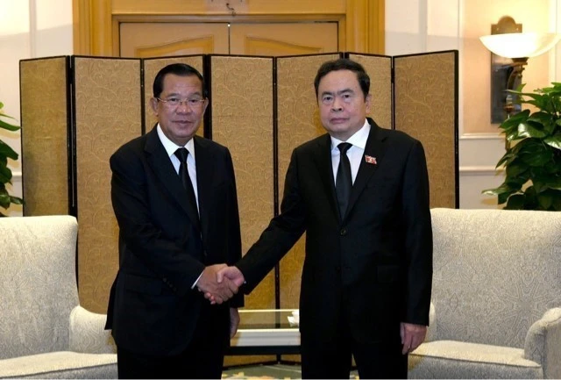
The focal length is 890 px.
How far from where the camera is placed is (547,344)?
346 centimetres

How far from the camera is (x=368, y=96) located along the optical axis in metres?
2.88

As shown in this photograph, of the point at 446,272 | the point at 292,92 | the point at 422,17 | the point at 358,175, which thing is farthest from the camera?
the point at 422,17

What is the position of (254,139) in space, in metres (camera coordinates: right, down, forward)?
(-0.15, -0.29, 5.10)

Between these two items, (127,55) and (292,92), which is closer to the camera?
(292,92)

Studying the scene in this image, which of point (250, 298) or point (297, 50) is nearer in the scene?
point (250, 298)

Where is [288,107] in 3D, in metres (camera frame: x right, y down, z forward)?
(0.05, -0.47, 5.10)

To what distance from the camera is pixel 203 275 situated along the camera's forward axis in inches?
108

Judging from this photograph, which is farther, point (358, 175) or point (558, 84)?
point (558, 84)

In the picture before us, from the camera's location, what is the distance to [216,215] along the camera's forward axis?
285 cm

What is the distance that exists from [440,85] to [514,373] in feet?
7.00

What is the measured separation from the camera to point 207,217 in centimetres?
282

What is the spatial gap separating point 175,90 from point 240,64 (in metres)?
2.24

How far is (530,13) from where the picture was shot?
639 cm

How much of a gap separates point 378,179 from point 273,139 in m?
2.43

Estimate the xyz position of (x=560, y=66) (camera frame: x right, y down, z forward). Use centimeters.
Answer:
(200, -88, 639)

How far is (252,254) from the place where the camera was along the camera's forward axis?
3047 millimetres

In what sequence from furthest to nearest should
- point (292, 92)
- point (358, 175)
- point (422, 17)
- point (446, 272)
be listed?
point (422, 17), point (292, 92), point (446, 272), point (358, 175)

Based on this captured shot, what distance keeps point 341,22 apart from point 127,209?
160 inches

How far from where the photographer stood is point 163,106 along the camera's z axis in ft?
9.44

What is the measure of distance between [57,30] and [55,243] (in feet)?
9.35

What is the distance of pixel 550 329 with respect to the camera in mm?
3486

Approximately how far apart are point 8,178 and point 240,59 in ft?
5.17
